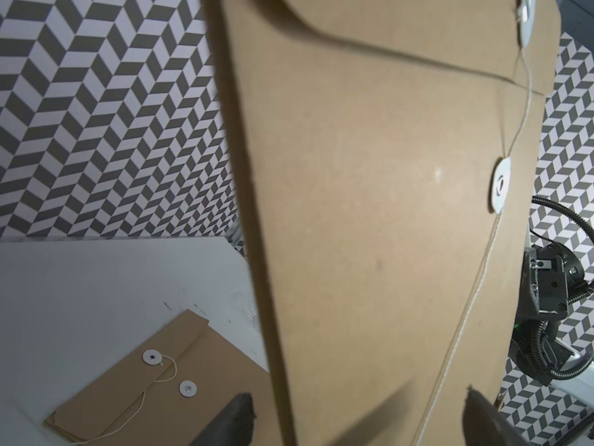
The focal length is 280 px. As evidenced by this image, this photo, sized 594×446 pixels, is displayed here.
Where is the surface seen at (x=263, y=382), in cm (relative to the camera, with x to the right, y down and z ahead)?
(-5.7, 27.2, 50.5)

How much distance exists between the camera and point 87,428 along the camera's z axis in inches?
12.83

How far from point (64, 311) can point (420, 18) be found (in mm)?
512

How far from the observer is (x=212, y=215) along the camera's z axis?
764 mm

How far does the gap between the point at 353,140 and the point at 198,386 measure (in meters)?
0.47

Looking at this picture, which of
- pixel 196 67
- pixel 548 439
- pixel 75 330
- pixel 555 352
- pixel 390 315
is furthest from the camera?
pixel 548 439

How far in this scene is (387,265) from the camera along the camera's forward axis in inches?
2.95

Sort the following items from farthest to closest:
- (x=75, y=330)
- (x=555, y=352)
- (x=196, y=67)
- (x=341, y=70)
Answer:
(x=196, y=67)
(x=75, y=330)
(x=555, y=352)
(x=341, y=70)

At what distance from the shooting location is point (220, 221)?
0.80m

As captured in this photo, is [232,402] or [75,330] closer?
[232,402]

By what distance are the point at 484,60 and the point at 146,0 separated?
1.425 feet

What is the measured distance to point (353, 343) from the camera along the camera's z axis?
0.228 ft

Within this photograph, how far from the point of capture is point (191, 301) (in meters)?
0.57

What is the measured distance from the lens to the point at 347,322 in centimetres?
6.7

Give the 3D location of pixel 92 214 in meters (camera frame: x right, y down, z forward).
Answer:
(-0.334, -0.011, 0.531)

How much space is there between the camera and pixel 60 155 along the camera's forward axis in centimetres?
44.3

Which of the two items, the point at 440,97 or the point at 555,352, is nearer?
the point at 440,97

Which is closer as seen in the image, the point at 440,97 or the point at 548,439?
the point at 440,97

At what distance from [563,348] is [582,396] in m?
0.07

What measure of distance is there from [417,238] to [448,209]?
23 mm

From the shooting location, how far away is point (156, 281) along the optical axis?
56.1 cm

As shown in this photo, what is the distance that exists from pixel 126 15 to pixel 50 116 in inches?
5.86

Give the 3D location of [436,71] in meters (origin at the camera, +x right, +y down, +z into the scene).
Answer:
(0.040, -0.041, 0.076)
